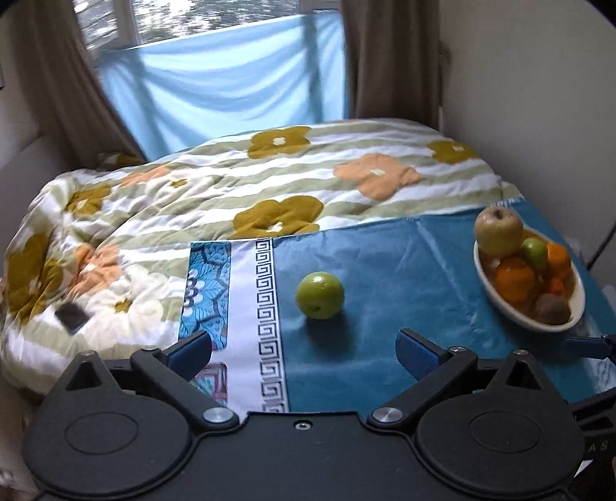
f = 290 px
A grasp on the green apple @ x=319, y=295 requires a jaw opening of about 0.05 metres.
The large yellowish apple @ x=499, y=228 lies at roughly 0.30 metres from the camera.
Relative to the camera, the flowered duvet @ x=103, y=242 sits at a depth of 0.83 metres.
The Euclidean distance from the flowered duvet @ x=103, y=242 to the green apple @ x=319, y=295 measures 0.89 metres.
